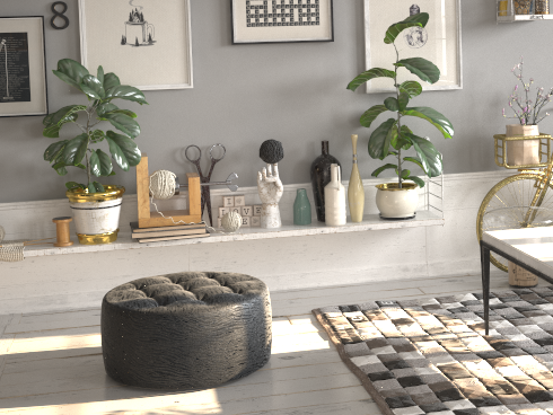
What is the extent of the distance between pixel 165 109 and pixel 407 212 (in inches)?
57.1

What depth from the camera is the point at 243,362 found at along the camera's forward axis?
4260 mm

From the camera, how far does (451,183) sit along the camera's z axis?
5.83 metres

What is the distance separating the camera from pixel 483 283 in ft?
15.0

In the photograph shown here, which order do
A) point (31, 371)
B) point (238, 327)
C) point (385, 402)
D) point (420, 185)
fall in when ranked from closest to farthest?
1. point (385, 402)
2. point (238, 327)
3. point (31, 371)
4. point (420, 185)

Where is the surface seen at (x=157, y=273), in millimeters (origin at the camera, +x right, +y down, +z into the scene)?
(-649, 355, 5647)

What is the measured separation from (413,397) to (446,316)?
1.11m

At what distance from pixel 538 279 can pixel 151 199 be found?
7.31 ft

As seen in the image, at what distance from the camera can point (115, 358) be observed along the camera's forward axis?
14.0 feet

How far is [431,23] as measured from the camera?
18.5ft

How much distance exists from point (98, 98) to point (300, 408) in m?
1.92

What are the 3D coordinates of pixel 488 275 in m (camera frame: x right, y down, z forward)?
(0.97, 0.31, 4.58)

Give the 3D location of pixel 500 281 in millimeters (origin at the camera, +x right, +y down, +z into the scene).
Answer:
(1276, 422, 5683)

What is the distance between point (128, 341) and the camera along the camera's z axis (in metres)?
4.21

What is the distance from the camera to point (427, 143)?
5473 mm

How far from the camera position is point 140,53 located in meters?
5.41

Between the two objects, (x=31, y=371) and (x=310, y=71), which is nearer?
(x=31, y=371)

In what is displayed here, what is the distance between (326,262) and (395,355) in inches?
56.0

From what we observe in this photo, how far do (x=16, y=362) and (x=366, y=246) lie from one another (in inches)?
81.0

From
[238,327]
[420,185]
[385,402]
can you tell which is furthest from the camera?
[420,185]

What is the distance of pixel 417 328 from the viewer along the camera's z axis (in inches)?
190

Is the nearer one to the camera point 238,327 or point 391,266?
point 238,327

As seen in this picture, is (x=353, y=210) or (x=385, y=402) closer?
(x=385, y=402)
